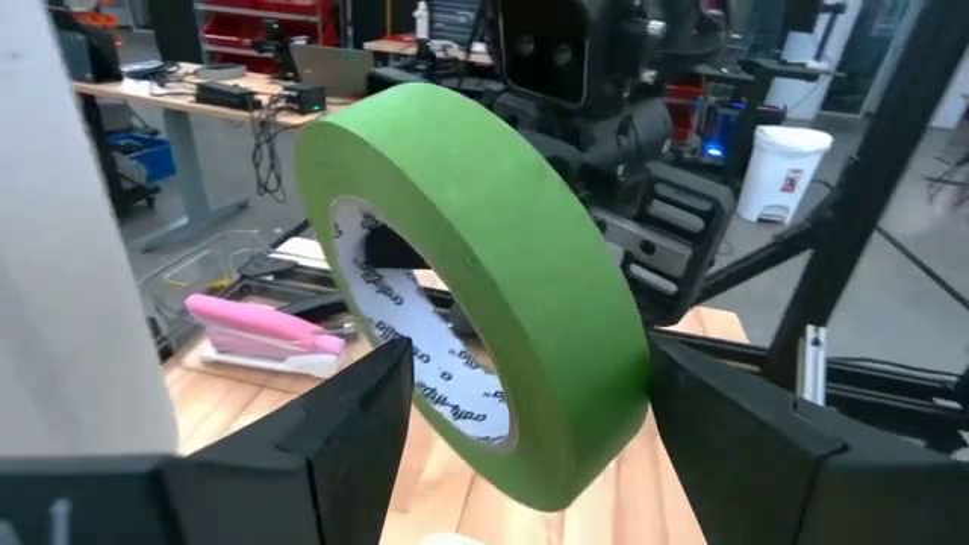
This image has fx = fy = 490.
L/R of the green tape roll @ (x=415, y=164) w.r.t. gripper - Left
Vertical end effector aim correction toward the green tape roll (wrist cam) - Up
